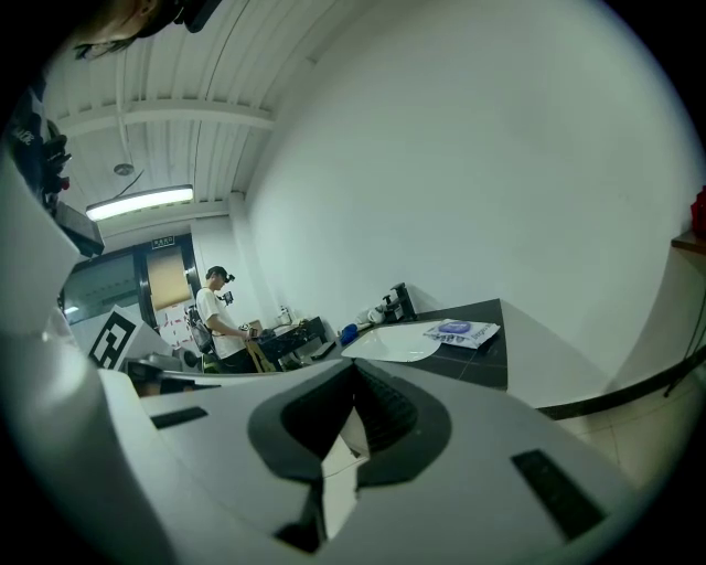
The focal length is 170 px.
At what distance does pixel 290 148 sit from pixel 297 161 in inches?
8.06

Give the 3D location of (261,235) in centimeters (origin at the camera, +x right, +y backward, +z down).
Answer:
(-117.4, -193.8, -56.6)

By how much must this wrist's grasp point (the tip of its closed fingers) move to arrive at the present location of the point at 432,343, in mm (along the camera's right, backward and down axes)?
(254, -365, 146)

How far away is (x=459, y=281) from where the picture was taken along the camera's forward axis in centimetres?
63.3

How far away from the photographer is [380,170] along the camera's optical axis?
0.741 metres

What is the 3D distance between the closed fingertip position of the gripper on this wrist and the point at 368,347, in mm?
747

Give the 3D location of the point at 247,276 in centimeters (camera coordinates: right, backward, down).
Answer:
(-152.8, -216.4, -4.8)

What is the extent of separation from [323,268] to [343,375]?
3.784 ft

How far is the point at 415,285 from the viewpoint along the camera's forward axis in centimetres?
77.5

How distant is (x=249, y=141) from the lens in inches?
56.21

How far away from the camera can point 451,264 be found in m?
0.641

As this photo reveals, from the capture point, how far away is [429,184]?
0.614 metres

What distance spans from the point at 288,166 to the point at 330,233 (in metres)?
0.829

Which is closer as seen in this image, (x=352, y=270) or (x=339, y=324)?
(x=352, y=270)

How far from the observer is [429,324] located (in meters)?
0.659

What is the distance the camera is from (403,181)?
68.5cm

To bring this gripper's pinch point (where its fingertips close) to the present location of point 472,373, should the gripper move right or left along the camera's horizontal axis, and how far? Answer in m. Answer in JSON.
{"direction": "right", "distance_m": 0.258}

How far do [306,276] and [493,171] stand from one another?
138.9 centimetres

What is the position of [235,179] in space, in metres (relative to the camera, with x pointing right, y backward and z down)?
(-1.724, -1.909, -1.467)

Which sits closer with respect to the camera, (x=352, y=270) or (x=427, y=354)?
(x=427, y=354)

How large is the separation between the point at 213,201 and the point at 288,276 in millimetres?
2117

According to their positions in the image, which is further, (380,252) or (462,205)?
(380,252)

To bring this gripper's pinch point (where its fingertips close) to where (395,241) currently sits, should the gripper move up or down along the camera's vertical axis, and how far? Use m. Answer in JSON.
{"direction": "up", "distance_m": 0.243}

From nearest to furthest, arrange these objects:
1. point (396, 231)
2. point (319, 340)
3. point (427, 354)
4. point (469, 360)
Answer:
point (469, 360) < point (427, 354) < point (396, 231) < point (319, 340)

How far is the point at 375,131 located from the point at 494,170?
23.58 inches

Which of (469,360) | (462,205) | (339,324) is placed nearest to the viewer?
(469,360)

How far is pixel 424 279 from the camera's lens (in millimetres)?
740
